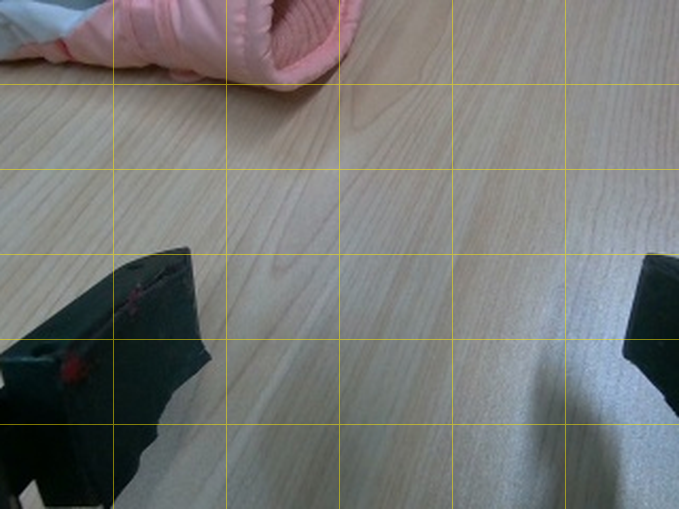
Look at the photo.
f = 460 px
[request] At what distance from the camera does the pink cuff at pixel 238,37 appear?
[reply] About 14.9 centimeters.
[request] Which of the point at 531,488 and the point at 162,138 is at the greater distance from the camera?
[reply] The point at 162,138 is the farther one.
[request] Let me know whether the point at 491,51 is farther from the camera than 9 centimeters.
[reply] yep
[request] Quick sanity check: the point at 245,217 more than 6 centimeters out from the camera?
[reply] yep
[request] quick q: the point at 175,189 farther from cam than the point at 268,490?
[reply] yep
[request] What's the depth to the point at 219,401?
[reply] 11.7 centimeters.
